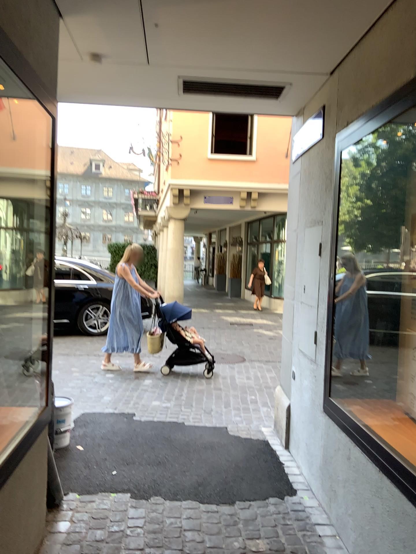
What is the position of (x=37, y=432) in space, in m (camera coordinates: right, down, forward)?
(-0.81, 0.74, 2.18)

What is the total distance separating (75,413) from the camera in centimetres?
429

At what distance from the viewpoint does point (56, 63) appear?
257cm

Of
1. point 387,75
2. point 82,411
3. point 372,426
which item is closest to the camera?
point 387,75

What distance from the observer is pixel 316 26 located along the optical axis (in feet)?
7.36

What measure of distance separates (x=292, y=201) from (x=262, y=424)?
203 cm

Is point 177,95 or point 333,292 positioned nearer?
point 333,292

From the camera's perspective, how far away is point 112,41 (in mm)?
2475

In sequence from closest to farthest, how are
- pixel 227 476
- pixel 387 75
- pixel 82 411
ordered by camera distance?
1. pixel 387 75
2. pixel 227 476
3. pixel 82 411

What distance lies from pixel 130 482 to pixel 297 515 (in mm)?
1049

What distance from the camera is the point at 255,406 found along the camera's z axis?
185 inches

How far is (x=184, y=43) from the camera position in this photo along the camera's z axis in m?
2.49

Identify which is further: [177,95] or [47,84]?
[177,95]

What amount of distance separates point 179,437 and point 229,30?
2.92m

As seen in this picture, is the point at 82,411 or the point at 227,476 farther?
the point at 82,411

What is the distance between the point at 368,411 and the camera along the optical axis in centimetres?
248

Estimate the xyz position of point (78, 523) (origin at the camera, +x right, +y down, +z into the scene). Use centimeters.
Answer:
(-71, 134, 249)

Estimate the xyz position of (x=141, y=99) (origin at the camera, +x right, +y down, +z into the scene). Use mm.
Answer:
(-523, -1354, 3549)

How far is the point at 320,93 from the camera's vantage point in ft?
10.0

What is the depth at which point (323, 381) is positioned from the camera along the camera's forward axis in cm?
284

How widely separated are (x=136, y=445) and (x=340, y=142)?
8.47 feet

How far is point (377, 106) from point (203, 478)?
244 centimetres

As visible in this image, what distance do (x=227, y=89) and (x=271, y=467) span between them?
8.68ft
